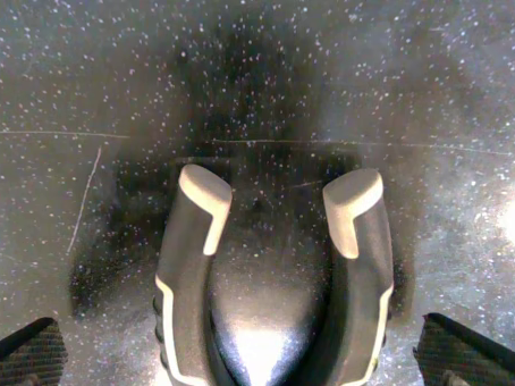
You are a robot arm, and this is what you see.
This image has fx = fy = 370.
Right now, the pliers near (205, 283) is 22 millimetres from the gripper tips.
